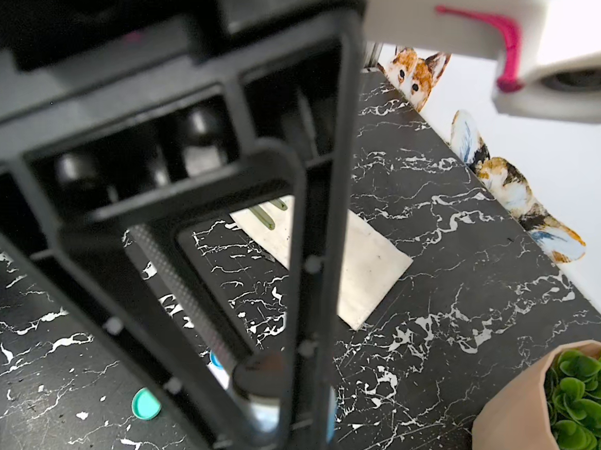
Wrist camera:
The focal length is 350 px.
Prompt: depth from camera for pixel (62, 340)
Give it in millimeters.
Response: Roughly 336 mm.

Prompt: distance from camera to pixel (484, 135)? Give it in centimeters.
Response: Approximately 61.2 cm.

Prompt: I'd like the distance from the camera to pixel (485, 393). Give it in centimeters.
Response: Maybe 37.7 cm.

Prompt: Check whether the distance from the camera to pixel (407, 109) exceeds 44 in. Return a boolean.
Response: false

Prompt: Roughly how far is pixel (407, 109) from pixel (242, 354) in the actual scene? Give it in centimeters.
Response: Best guess: 68.4 cm.

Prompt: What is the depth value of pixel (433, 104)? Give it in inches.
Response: Approximately 27.3 in.

